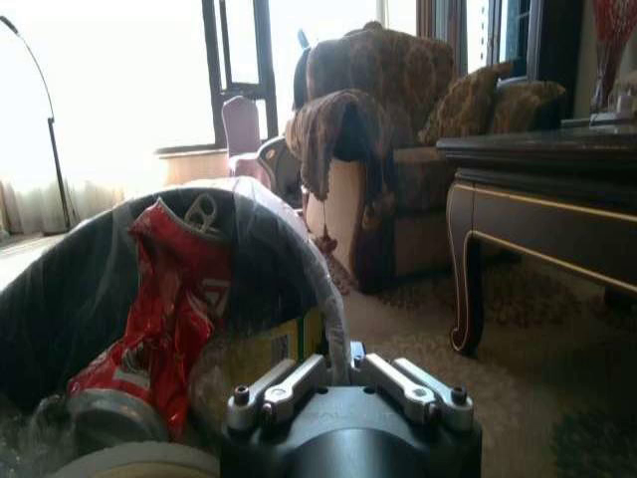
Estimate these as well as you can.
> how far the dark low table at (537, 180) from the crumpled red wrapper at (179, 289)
around 796mm
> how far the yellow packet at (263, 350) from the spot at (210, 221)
around 85mm
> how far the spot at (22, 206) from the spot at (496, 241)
around 3977mm
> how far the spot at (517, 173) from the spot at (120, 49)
around 3626mm
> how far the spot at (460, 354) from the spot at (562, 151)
around 575mm
